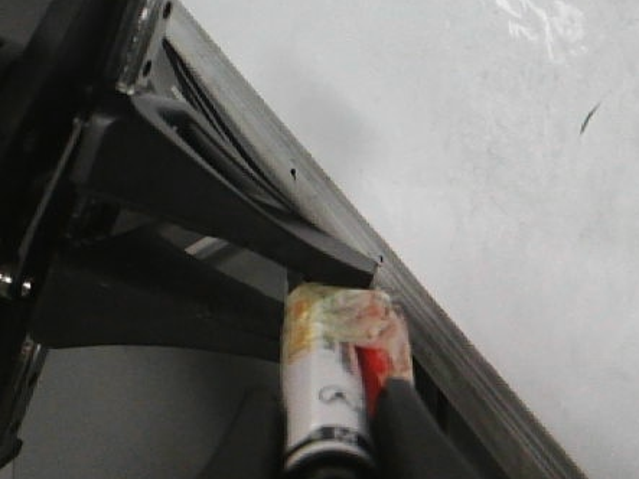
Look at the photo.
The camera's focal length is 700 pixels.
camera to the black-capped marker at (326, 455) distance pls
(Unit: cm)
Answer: 8.7 cm
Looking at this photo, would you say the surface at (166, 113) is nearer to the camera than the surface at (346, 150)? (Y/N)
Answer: Y
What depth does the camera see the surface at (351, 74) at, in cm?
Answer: 28.8 cm
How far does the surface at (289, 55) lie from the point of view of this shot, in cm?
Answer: 31.7 cm
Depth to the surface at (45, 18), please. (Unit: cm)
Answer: 15.5 cm
